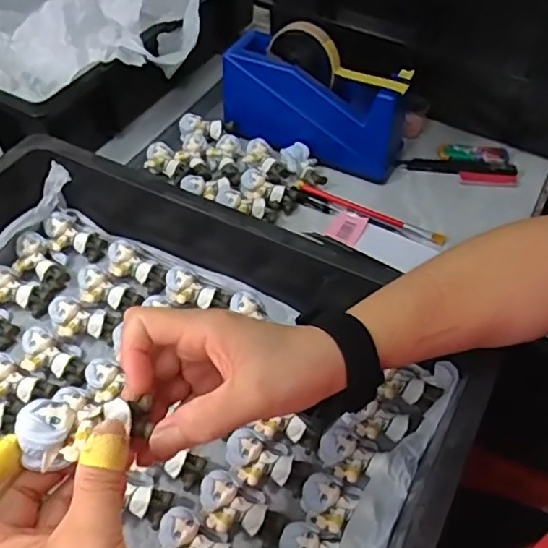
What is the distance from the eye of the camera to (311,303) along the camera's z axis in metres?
0.498

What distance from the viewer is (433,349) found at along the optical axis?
0.342 metres

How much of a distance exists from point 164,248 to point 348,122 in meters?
0.228

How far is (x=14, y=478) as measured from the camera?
10.09 inches

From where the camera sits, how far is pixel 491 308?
1.136 feet

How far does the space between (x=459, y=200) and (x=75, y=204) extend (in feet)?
1.270

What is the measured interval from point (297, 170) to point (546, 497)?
1.643 feet

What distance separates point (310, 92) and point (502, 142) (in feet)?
0.718

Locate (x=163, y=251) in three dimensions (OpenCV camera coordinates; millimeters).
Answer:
(-103, -19, 531)

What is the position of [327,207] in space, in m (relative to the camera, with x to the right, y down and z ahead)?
(0.056, -0.068, 0.591)

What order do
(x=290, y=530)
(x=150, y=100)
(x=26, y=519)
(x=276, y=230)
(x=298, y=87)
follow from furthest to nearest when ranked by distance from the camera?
(x=150, y=100) → (x=298, y=87) → (x=276, y=230) → (x=290, y=530) → (x=26, y=519)

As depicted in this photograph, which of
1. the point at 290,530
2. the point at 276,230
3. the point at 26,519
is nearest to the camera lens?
the point at 26,519

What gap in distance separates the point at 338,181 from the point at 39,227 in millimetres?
305

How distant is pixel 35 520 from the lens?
0.253m

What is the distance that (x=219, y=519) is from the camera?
366 mm

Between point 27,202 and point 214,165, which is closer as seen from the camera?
point 27,202

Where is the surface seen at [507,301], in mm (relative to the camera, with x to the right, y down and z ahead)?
(144, 18, 347)

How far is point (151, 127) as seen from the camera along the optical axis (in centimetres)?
70.5

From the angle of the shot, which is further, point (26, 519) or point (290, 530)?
point (290, 530)

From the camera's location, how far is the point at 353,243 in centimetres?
55.1

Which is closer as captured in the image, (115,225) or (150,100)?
(115,225)

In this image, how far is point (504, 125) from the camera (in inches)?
25.13

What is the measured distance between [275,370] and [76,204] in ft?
1.154
